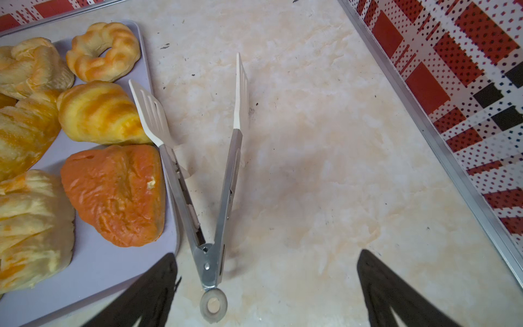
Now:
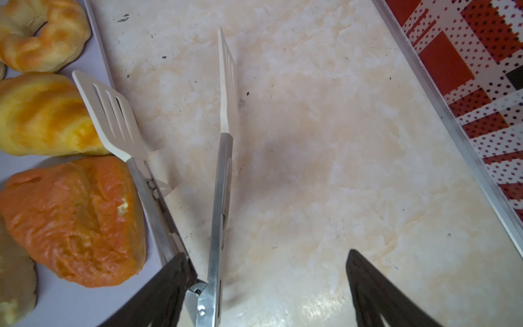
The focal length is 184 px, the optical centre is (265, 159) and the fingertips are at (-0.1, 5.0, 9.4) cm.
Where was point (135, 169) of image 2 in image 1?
[165, 153]
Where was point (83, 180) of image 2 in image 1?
[125, 158]
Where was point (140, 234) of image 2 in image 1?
[161, 207]
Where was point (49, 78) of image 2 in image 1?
[109, 85]
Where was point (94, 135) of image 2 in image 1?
[136, 127]
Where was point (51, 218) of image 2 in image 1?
[100, 183]
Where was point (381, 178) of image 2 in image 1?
[366, 176]
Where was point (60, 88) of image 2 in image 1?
[116, 92]
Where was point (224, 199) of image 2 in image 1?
[232, 179]
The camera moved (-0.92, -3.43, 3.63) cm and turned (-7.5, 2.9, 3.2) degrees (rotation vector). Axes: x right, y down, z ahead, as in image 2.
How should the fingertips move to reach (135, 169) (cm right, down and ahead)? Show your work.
In image 1: (165, 153)
Lens distortion: small
Corrected for the turn = (165, 153) rotated by (7.5, -2.9, -3.2) degrees = (150, 134)
Parallax in y = 134 - 169 = -35 px
Pixels from centre = 134 - 159 = -25 px
Depth = (focal length * move down - pixels from centre * move ahead) / parallax = (184 * (-3.43) - (-25) * 3.63) / (-35) = (-631.12 - (-90.75)) / (-35) = -540.37 / (-35) = 15.4 cm
Right of the camera = (x - centre x) * depth / focal length = (135 - 265) * 15.4 / 184 = -10.9 cm
Down from the camera = (y - centre y) * depth / focal length = (169 - 159) * 15.4 / 184 = 0.8 cm
Offset = (right, down, depth) - fingertips = (-10.9, 0.8, 15.4) - (-0.1, 5.0, 9.4) = (-10.8, -4.2, 6.0) cm
Between the fingers? no
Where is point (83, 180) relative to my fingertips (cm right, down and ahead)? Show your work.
In image 1: (125, 158)
Lens distortion: small
Corrected for the turn = (125, 158) rotated by (7.5, -2.9, -3.2) degrees = (108, 142)
Parallax in y = 142 - 180 = -38 px
Pixels from centre = 142 - 159 = -17 px
Depth = (focal length * move down - pixels from centre * move ahead) / parallax = (184 * (-3.43) - (-17) * 3.63) / (-38) = (-631.12 - (-61.71)) / (-38) = -569.41 / (-38) = 15.0 cm
Right of the camera = (x - centre x) * depth / focal length = (83 - 265) * 15.0 / 184 = -14.8 cm
Down from the camera = (y - centre y) * depth / focal length = (180 - 159) * 15.0 / 184 = 1.7 cm
Offset = (right, down, depth) - fingertips = (-14.8, 1.7, 15.0) - (-0.1, 5.0, 9.4) = (-14.7, -3.3, 5.6) cm
Between the fingers? no
